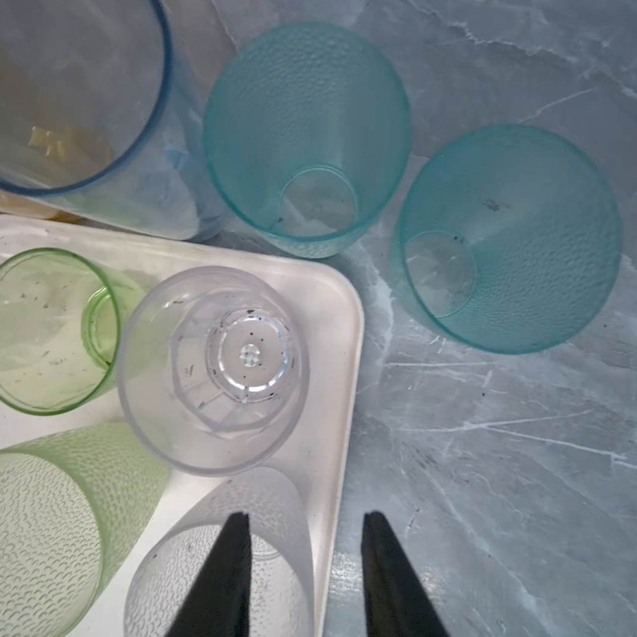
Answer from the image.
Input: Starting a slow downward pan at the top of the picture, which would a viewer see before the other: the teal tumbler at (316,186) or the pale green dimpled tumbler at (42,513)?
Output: the teal tumbler
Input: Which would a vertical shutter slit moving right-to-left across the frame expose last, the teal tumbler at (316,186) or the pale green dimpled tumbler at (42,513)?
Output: the pale green dimpled tumbler
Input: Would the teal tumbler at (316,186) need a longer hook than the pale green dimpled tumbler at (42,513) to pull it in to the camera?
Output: yes
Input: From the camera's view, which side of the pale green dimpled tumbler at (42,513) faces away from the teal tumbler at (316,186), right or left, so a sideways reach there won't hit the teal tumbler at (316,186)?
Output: left
